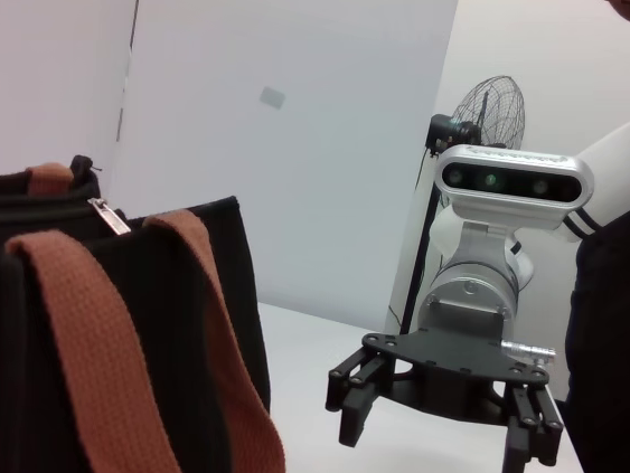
> From the camera, how far is the spot at (186,202) in mm? Roughly is fine. Don't use digits.
Nine hundred twenty-nine millimetres
> Guess how far the spot at (242,95) is from the lens. I need it in mm. Roughly is fine. Don't use digits.
Eight hundred ninety millimetres
> Estimate the camera's range to the spot at (395,9). I need it in mm. Roughly is fine. Don't use digits.
Eight hundred thirty-six millimetres
> Using depth, how far is the spot at (259,92) from the spot at (466,65) in mm? Roughly is fine. Don't use digits.
One thousand four hundred twenty-four millimetres
> is the spot at (259,92) further away than 1300 millimetres from cam
Yes or no?
No
> How far apart are the spot at (242,95) and the spot at (395,9) in real space, point to point in mm? Roughly is fine. Don't use digits.
Two hundred twenty millimetres
> What's the z-distance of the spot at (466,65) from the camera in mm? Roughly is fine. Don't use digits.
Two thousand one hundred fifty-five millimetres
> Tell me the distance from the viewpoint to the spot at (543,305). I need it in mm. Roughly is fine. Don't use digits.
Two thousand three hundred forty-seven millimetres
